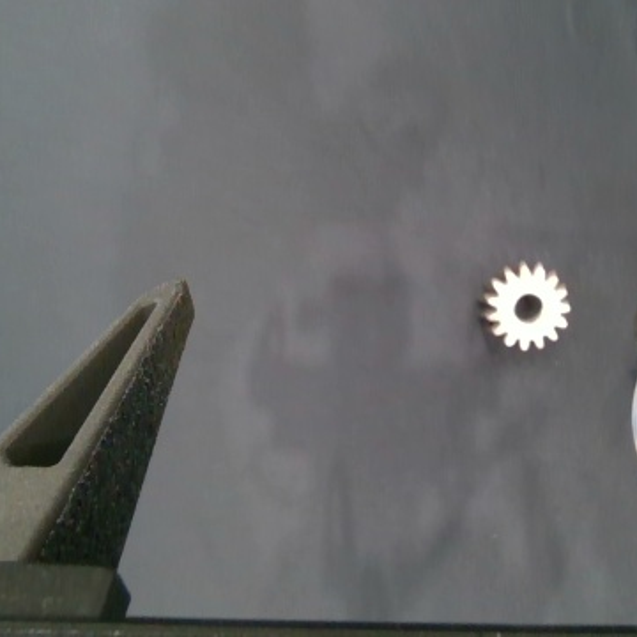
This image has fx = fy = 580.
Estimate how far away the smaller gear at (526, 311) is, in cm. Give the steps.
True size ≈ 4.2 cm
Opposite edges: (521, 262), (531, 345)
Apparent size = √((531 − 521)² + (345 − 262)²) = 84 px
Depth = focal length × true size ÷ apparent size = 580 × 4.2 ÷ 84 = 29.0 cm
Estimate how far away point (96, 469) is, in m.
0.079
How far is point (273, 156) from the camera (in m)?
0.304
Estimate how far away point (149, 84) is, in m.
0.298
